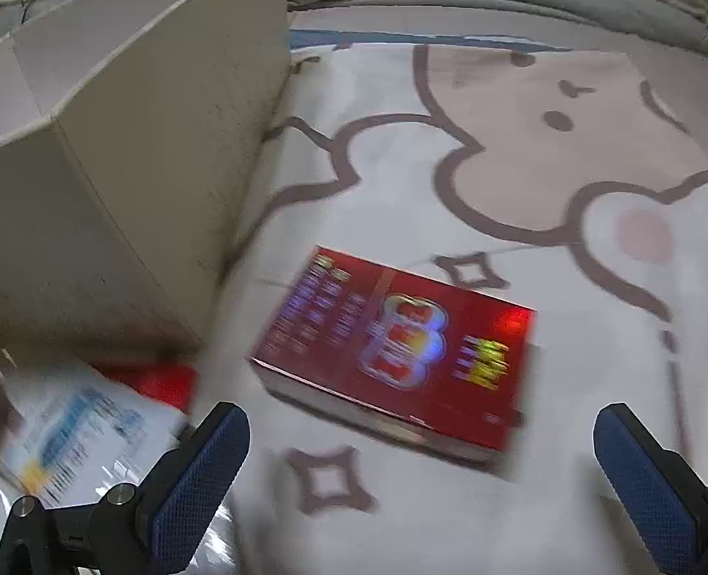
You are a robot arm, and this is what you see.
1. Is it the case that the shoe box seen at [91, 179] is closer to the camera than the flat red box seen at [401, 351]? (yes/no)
Yes
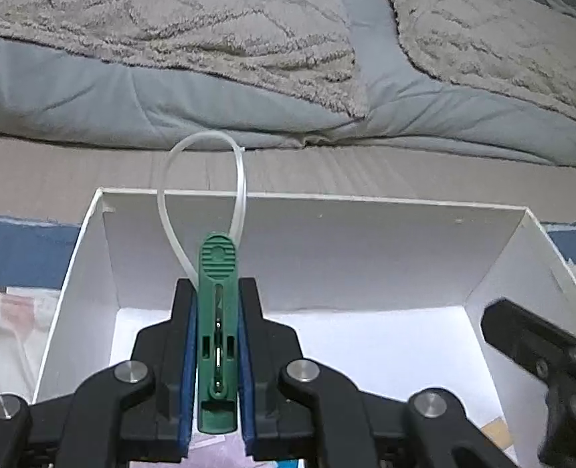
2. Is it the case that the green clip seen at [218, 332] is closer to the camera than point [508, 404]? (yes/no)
Yes
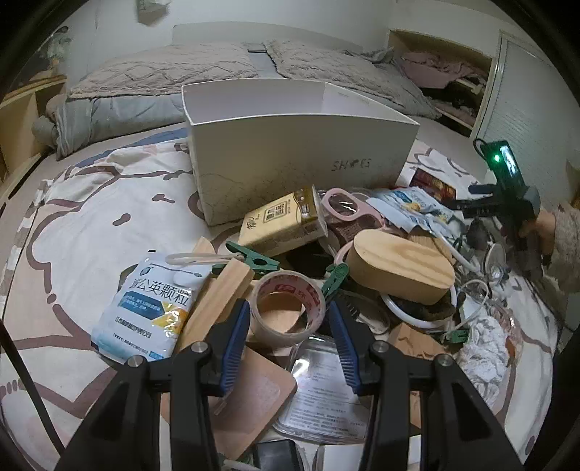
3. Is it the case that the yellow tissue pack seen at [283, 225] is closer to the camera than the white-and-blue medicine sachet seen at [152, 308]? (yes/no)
No
